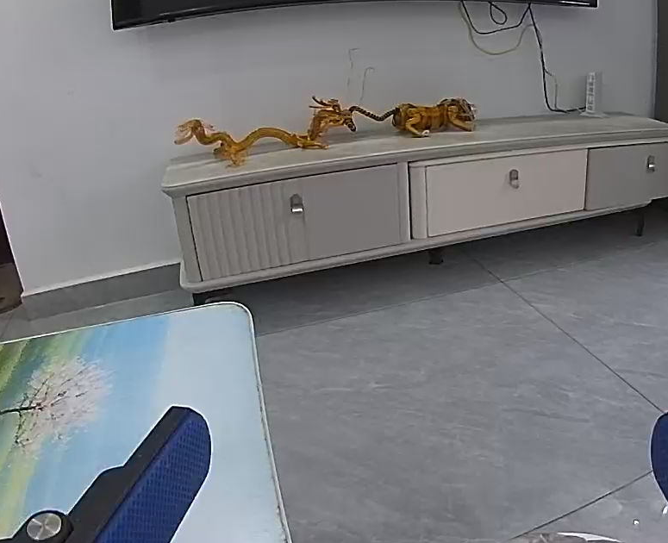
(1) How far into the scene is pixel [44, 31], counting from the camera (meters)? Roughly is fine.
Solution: About 1.3m from the camera.
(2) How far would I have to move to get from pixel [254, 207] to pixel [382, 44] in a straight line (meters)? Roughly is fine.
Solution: 0.7m
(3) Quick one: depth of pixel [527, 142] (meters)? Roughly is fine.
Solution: 1.5m.
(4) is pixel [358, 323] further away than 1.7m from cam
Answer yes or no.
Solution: no
